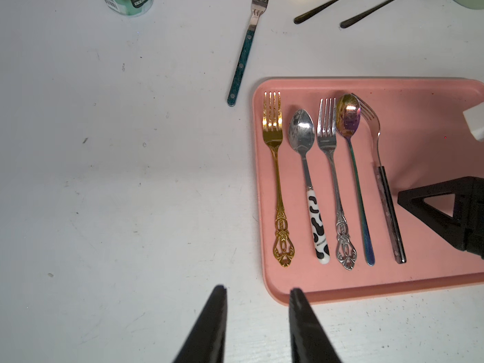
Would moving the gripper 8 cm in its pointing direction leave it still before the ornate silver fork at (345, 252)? yes
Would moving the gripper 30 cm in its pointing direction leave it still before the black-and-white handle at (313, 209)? no
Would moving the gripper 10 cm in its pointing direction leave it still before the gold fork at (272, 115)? yes
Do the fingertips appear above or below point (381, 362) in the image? above
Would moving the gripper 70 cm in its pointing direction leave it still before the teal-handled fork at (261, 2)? no
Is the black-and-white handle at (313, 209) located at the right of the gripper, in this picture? yes
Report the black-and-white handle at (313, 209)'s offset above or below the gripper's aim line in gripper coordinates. 8.7 cm down
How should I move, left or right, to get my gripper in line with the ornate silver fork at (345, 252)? right
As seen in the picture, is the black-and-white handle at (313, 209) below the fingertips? no
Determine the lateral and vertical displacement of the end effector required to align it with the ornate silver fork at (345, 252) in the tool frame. 10.6 cm right and 13.3 cm down
